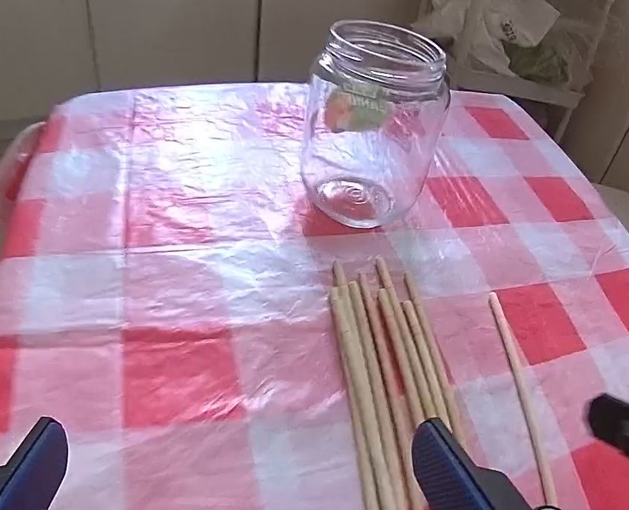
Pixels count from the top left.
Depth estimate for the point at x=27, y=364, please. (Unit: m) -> approximately 0.187 m
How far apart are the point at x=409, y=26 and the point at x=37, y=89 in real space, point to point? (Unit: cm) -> approximately 88.4 cm
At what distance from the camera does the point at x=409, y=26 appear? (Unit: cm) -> approximately 93.0 cm
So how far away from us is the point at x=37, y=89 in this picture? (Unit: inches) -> approximately 35.7 in
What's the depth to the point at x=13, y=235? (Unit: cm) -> approximately 24.2 cm
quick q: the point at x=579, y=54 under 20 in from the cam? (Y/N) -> N
